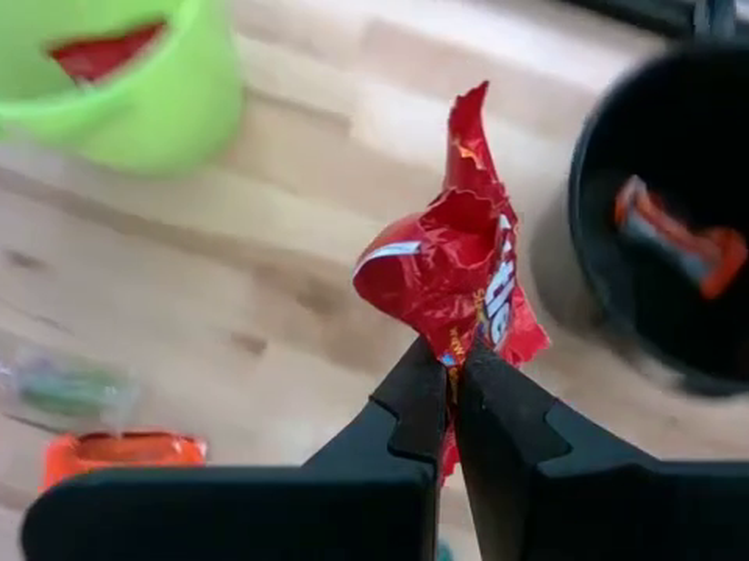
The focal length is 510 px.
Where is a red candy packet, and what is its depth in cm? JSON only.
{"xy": [434, 275], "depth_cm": 9.6}
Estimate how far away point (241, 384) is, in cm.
29.0
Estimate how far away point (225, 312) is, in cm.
29.7
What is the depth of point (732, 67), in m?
0.223
